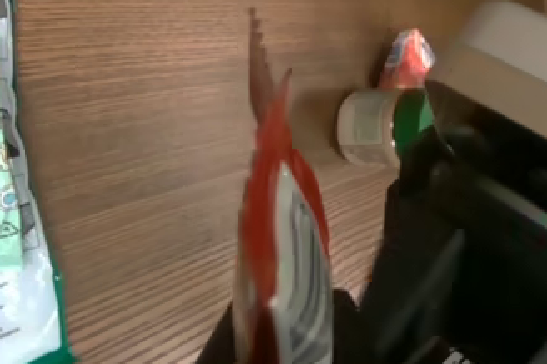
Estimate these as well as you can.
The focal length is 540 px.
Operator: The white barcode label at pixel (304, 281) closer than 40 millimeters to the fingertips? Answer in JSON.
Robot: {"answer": true}
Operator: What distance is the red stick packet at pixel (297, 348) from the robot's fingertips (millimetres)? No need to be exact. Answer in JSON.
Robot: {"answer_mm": 27}
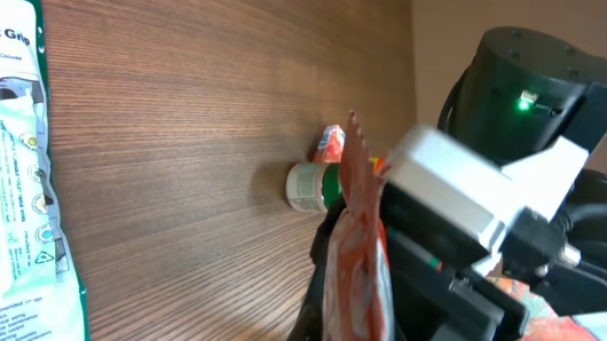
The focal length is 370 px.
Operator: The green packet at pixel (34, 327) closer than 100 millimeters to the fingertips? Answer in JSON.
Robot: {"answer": false}
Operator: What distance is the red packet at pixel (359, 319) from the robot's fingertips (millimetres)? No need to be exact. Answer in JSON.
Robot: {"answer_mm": 25}
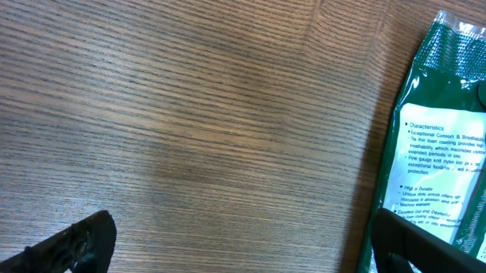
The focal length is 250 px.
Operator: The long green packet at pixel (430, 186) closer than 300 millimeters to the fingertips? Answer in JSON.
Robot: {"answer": true}
